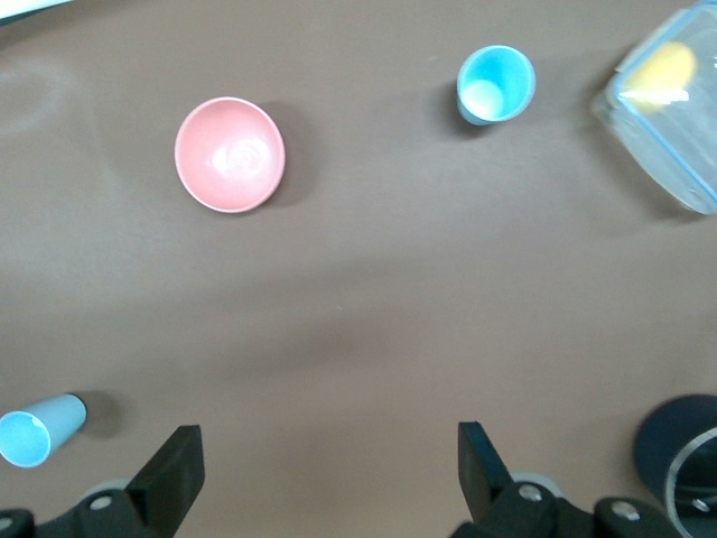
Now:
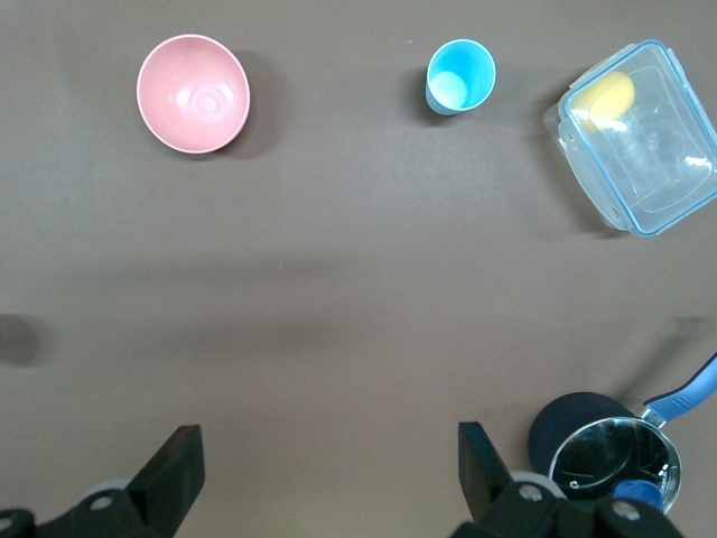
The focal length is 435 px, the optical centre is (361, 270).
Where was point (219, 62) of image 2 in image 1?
[248, 119]
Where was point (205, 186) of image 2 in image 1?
[253, 240]
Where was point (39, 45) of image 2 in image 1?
[86, 136]
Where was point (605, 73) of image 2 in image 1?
[657, 47]
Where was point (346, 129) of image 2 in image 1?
[383, 159]
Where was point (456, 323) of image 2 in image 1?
[531, 339]
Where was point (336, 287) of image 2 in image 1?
[398, 320]
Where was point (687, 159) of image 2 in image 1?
out of view
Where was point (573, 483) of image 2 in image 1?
[696, 502]
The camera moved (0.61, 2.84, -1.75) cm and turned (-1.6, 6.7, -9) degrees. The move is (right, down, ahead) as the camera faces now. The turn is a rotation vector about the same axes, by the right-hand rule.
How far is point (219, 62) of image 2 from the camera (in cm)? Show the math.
Same point in image 1: (248, 119)
Lens distortion: small
Without the rotation = (248, 119) rotated by (1.6, -6.7, 9) degrees = (218, 79)
Parallax in y = 79 - 62 = 17 px
Pixels from centre = 79 - 270 = -191 px
Depth = (focal length * move down - pixels from centre * move ahead) / parallax = (435 * 2.84 - (-191) * (-1.75)) / 17 = (1235.4 - 334.25) / 17 = 901.15 / 17 = 53.0 cm
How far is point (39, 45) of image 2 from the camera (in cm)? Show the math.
Same point in image 1: (86, 136)
Lens distortion: small
Without the rotation = (86, 136) rotated by (1.6, -6.7, 9) degrees = (34, 61)
Parallax in y = 61 - 45 = 16 px
Pixels from centre = 61 - 270 = -209 px
Depth = (focal length * move down - pixels from centre * move ahead) / parallax = (435 * 2.84 - (-209) * (-1.75)) / 16 = (1235.4 - 365.75) / 16 = 869.65 / 16 = 54.4 cm
